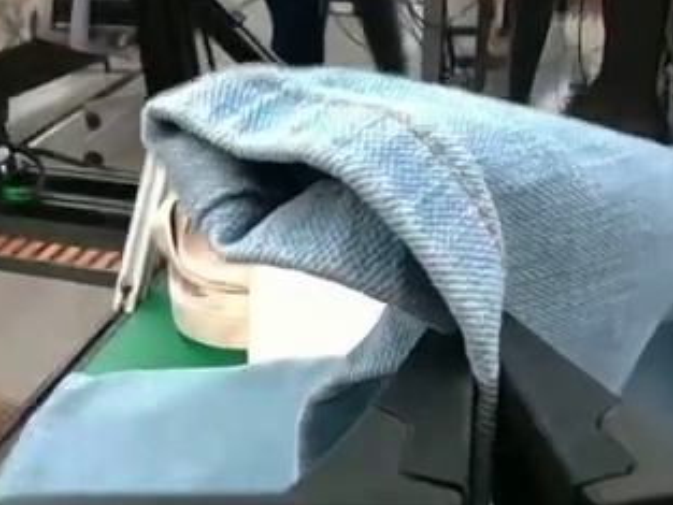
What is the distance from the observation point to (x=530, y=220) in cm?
11.0

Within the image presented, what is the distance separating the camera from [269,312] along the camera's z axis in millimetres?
527

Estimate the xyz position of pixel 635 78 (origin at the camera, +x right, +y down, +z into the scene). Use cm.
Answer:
(19.5, -11.3, 43.6)

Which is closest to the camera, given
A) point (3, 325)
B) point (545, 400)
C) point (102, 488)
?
point (545, 400)

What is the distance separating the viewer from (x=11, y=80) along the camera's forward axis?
11.150ft

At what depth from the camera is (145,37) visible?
574 mm

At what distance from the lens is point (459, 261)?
0.091 metres

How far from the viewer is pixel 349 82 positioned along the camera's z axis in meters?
0.113

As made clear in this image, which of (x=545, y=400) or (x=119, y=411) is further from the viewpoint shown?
(x=119, y=411)

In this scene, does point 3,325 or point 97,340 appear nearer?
point 97,340

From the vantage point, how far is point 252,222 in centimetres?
11.2

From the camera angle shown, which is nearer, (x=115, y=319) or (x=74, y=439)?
(x=74, y=439)

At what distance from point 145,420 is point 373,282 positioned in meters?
0.353

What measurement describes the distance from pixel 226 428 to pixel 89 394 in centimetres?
9.9

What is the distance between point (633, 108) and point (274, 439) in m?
0.307

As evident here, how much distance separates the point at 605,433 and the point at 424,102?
6.2 centimetres

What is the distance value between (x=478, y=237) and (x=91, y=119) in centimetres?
337.7

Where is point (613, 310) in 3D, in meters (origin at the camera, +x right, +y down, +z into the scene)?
(0.050, 0.010, 0.122)

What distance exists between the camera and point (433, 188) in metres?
0.095

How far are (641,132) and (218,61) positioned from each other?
353 mm

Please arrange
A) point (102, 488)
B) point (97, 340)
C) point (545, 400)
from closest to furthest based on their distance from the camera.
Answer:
1. point (545, 400)
2. point (102, 488)
3. point (97, 340)

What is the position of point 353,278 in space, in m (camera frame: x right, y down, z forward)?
(0.003, 0.004, 0.100)

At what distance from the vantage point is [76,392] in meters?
0.448
